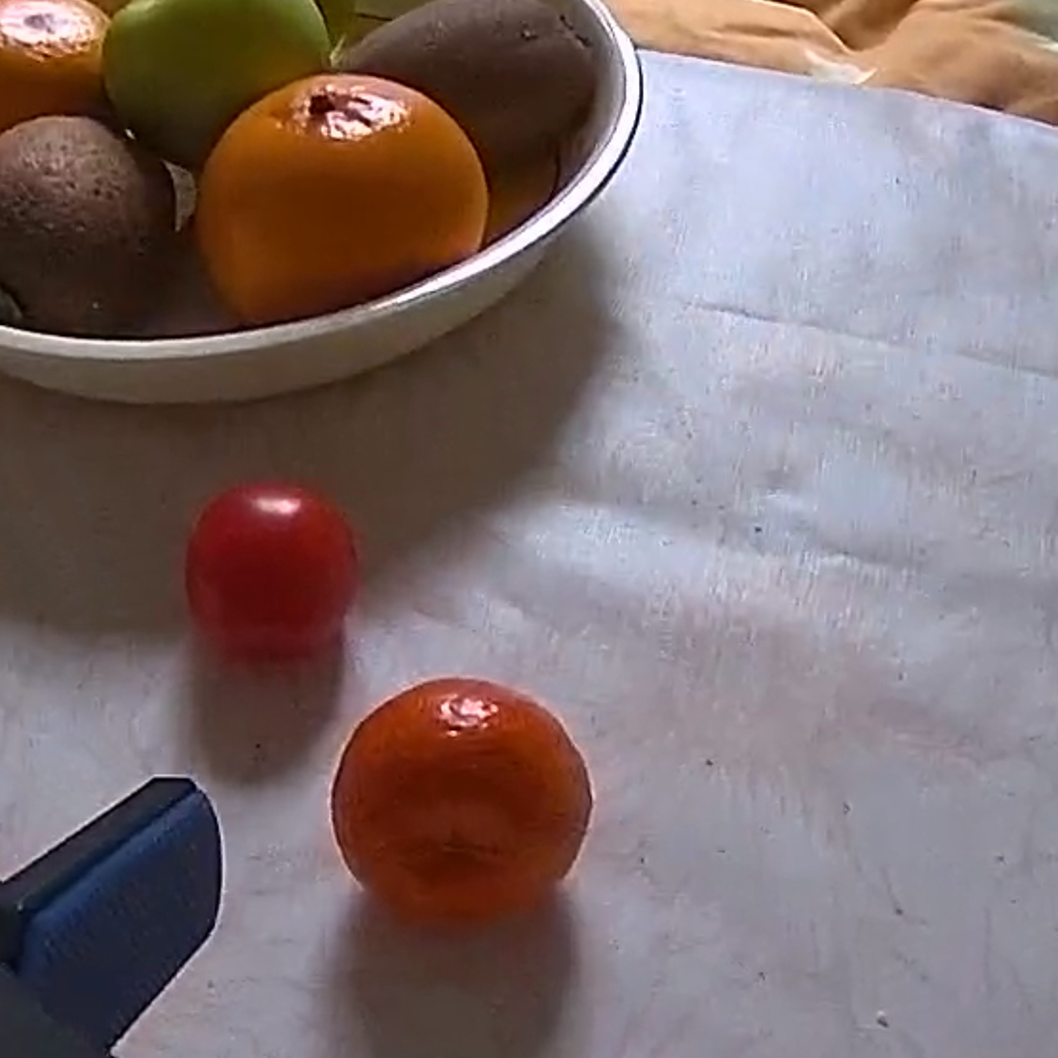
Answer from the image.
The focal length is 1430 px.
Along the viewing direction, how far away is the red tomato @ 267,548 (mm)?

Maybe 244 mm.

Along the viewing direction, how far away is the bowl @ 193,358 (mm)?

Maybe 261 mm.

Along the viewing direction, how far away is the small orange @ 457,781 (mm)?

Maybe 205 mm.

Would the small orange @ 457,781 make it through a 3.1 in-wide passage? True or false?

true

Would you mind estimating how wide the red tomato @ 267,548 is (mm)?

Around 31 mm across.

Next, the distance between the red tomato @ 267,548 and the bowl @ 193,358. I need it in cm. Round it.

Around 4 cm.

